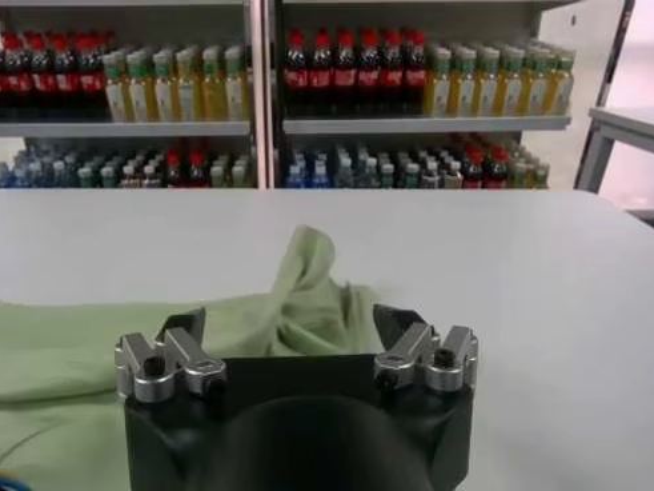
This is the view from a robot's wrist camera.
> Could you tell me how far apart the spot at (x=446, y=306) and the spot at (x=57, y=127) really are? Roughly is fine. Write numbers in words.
Fifty-three inches
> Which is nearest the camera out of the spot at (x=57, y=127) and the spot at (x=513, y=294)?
The spot at (x=513, y=294)
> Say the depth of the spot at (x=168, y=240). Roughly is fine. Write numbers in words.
Eighteen inches
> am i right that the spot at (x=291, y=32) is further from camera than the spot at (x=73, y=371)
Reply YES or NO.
YES
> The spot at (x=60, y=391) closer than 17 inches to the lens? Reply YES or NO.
YES
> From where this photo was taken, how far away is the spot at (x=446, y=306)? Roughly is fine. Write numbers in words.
Fifteen inches
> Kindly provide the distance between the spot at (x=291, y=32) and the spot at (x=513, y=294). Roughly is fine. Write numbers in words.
Fifty-one inches
